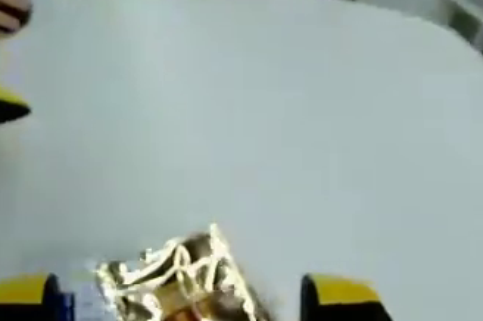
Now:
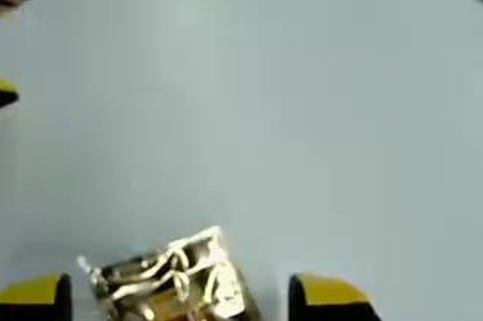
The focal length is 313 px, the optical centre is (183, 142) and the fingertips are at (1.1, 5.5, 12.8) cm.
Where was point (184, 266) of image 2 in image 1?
[186, 261]
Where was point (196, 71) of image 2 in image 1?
[188, 91]
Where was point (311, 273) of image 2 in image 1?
[321, 272]
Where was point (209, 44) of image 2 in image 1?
[198, 69]
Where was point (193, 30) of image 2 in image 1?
[183, 56]
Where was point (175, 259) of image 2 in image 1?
[178, 255]
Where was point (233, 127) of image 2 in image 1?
[224, 139]
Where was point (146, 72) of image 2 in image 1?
[142, 92]
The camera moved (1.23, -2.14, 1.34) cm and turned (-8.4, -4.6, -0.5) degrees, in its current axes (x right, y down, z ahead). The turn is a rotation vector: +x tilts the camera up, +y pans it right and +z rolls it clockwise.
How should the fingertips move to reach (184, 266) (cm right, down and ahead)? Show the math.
Match in image 1: (186, 261)
Lens distortion: small
Without the rotation = (186, 261) rotated by (8.4, 4.6, 0.5) degrees = (210, 211)
Shift in y = 211 - 266 = -55 px
Pixels from centre = 211 - 142 = 69 px
Depth = (focal length * move down - pixels from centre * move ahead) / shift = (313 * (-2.14) - 69 * 1.34) / (-55) = (-669.82 - 92.46) / (-55) = -762.28 / (-55) = 13.9 cm
Right of the camera ~ 0.0 cm
Down from the camera ~ 5.8 cm
From the fingertips = (right, down, depth) - fingertips = (0.0, 5.8, 13.9) - (1.1, 5.5, 12.8) = (-1.1, 0.3, 1.1) cm
Is that point where the fingertips would close? maybe
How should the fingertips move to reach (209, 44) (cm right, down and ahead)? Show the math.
Match in image 1: (198, 69)
Lens distortion: too large to triangulate
Depth ~ 23.0 cm
Right of the camera ~ 2.0 cm
Down from the camera ~ -7.5 cm
From the fingertips = (right, down, depth) - fingertips = (2.0, -7.5, 23.0) - (1.1, 5.5, 12.8) = (0.9, -13.0, 10.2) cm
Is that point where the fingertips would close? no
